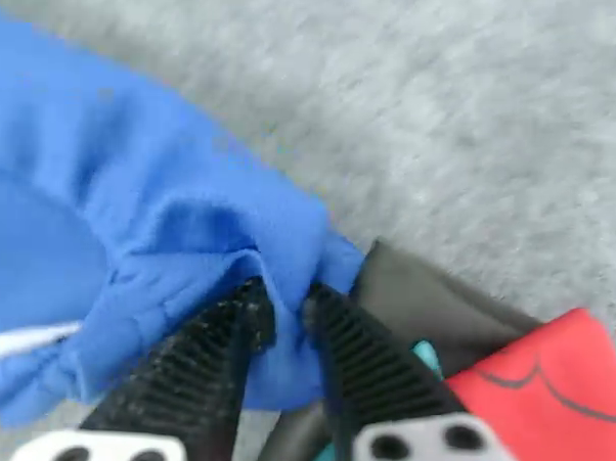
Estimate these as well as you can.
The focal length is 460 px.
For this image, determine the depth of the spot at pixel (98, 191). No need to be exact. Depth: 13 centimeters.
Tell me the distance between the camera and the spot at pixel (307, 434). No need to be exact. That's 16 centimeters.
Tell me if the spot at pixel (534, 95) is nearer to the camera than 11 centimeters. nope
Could you check if the spot at pixel (356, 257) is closer to the camera than 9.4 centimeters? nope
Along the viewing direction, how far away is the spot at pixel (571, 244)? No need to be exact. 19 centimeters, roughly.
Which would the camera see as farther away: the spot at pixel (493, 32) or the spot at pixel (134, 257)? The spot at pixel (493, 32) is deeper.
